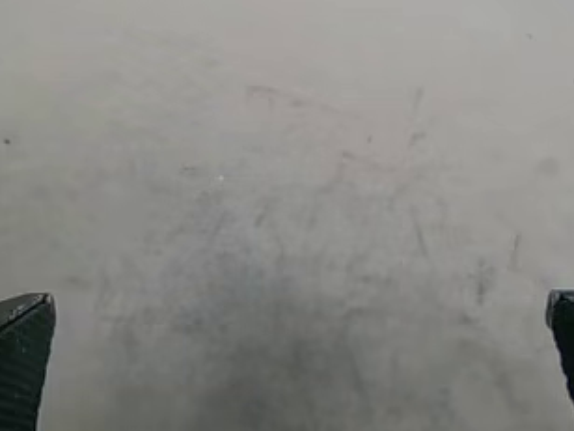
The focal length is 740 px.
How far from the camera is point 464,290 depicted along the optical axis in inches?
5.97

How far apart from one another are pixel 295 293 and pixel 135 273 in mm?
33

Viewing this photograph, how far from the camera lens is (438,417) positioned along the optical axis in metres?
0.135

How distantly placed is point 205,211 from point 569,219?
0.256ft

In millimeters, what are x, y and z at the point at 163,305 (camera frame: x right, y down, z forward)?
(-25, 18, 145)

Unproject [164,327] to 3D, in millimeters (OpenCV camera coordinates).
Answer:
(-24, 22, 142)

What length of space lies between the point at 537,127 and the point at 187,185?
84 mm

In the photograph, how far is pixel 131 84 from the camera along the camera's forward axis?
7.31 inches

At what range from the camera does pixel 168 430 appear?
0.423 feet

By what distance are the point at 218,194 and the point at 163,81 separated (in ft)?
0.134

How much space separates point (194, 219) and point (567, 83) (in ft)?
0.329

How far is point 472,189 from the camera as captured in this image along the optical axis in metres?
0.168

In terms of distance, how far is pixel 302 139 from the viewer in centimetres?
17.8

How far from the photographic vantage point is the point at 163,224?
158 millimetres

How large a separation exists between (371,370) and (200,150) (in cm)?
6.7

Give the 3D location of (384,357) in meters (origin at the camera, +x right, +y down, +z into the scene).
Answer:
(0.018, 0.027, 0.141)

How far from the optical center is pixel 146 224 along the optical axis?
158 millimetres

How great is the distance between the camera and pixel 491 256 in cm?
15.7
